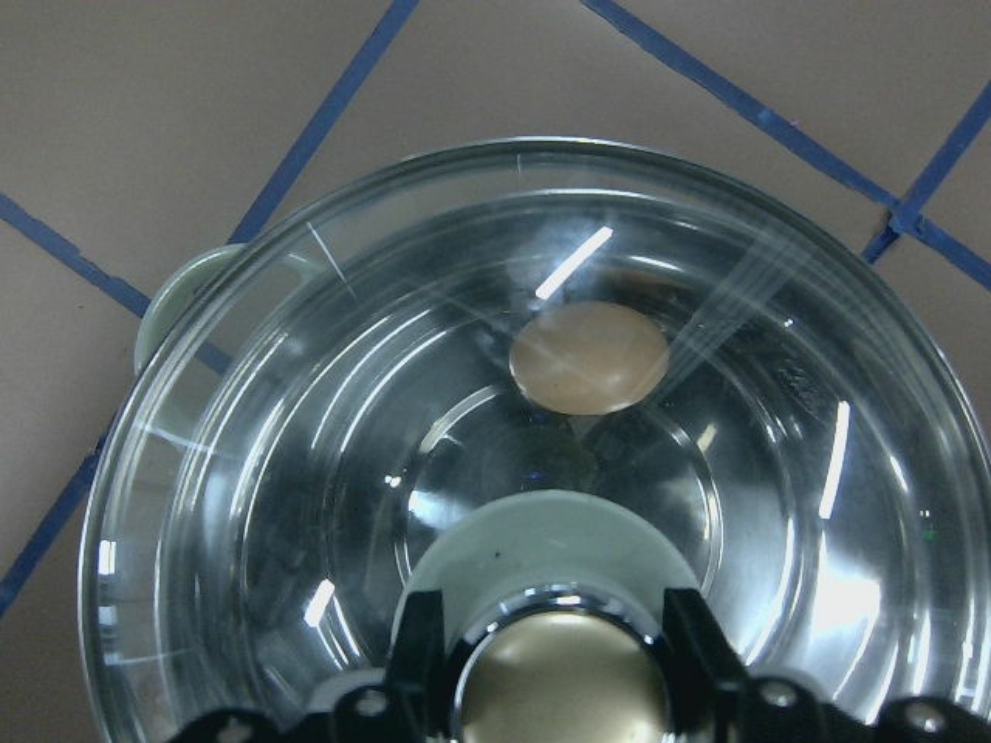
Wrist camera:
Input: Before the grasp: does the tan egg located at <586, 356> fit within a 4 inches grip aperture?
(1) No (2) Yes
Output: (2)
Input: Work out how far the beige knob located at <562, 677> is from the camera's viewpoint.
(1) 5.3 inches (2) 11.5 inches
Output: (1)
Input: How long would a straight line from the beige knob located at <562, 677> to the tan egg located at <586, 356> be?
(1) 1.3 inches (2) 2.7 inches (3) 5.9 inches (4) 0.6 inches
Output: (3)
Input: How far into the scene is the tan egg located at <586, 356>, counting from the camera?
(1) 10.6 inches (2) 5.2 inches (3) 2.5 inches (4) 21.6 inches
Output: (1)
